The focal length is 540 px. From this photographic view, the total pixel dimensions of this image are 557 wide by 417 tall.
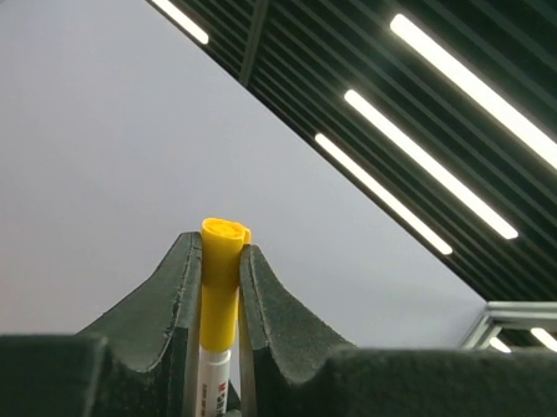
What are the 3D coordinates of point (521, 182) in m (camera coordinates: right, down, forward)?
(0.980, -0.109, 2.291)

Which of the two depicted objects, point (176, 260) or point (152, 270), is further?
point (152, 270)

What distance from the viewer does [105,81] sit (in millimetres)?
891

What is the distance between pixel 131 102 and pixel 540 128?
1.617 metres

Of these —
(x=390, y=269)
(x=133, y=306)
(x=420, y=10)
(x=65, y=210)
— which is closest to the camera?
(x=133, y=306)

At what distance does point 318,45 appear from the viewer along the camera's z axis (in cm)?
259.3

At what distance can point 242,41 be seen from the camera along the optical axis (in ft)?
10.135

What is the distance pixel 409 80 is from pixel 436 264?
154.8cm

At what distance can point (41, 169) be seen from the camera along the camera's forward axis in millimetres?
852

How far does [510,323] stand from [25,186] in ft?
2.591

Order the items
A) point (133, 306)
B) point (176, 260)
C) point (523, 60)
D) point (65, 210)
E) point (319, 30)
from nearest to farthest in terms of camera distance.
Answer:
point (133, 306) → point (176, 260) → point (65, 210) → point (523, 60) → point (319, 30)

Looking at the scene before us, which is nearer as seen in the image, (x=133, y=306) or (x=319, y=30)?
(x=133, y=306)

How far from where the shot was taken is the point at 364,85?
255.6 centimetres

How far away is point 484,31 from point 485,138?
0.514 m

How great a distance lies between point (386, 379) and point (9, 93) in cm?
97.2

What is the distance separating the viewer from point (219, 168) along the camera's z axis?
89.8 cm

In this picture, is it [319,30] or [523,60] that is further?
[319,30]

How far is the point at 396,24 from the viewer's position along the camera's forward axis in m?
2.071

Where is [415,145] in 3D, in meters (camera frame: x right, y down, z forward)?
(0.645, -0.306, 2.641)

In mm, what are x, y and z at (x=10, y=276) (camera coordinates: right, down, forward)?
(-427, 110, 818)

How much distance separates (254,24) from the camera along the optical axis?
9.205 feet

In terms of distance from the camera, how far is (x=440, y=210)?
2928mm

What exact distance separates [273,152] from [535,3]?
3.703 ft
